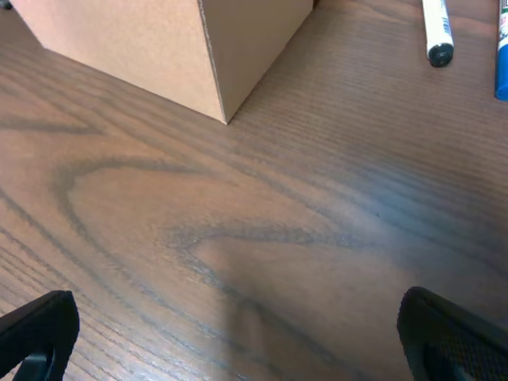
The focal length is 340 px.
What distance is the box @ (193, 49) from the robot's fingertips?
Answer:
Approximately 151 millimetres.
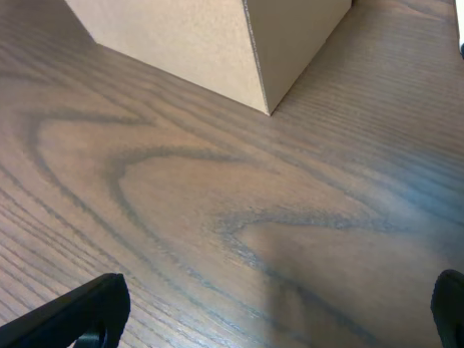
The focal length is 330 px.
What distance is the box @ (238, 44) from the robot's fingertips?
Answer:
Approximately 150 millimetres.
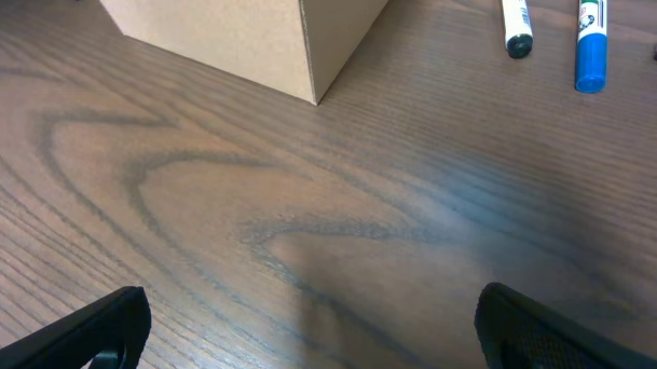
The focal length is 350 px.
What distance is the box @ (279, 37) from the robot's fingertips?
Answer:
Approximately 156 millimetres.
